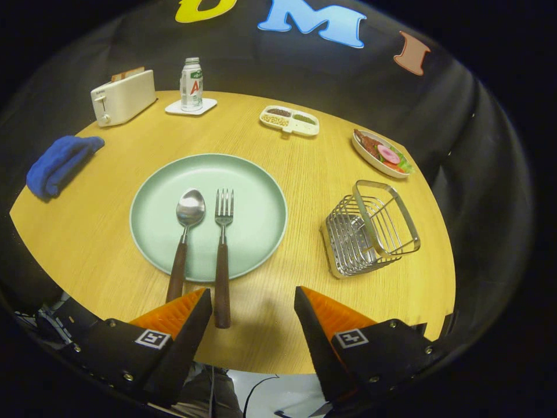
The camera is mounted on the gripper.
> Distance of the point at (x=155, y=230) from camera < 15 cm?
No
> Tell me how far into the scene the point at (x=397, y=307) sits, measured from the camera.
21.6 cm or so.
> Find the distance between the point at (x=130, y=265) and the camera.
Approximately 17.3 cm.
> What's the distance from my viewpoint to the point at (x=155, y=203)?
It's roughly 22.5 cm from the lens.
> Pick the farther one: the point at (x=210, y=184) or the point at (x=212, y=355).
That's the point at (x=210, y=184).
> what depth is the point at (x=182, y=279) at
14.9 cm or so.
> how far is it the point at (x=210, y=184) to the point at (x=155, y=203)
Around 8.9 cm.
